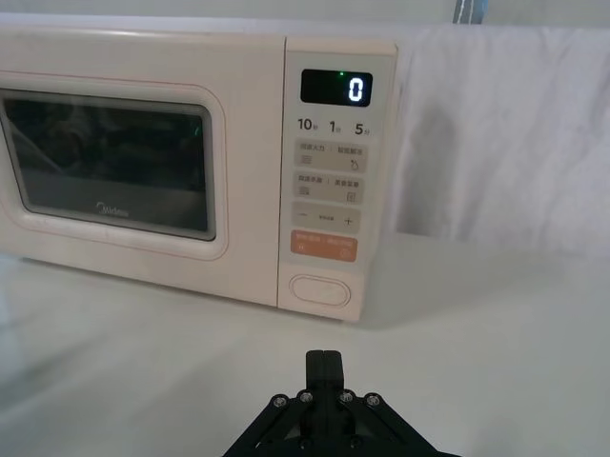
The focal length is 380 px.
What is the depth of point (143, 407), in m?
0.27
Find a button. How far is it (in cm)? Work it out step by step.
Location: (322, 290)
Endpoints: (289, 284), (350, 296)
Apparent size = sqrt((350 - 289)**2 + (296 - 284)**2) = 62 px
Actual size ~ 5.8 cm
Depth = focal length * actual size / apparent size = 380 * 5.8 / 62 = 35.5 cm
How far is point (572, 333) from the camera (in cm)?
38.2
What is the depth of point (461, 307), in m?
0.41
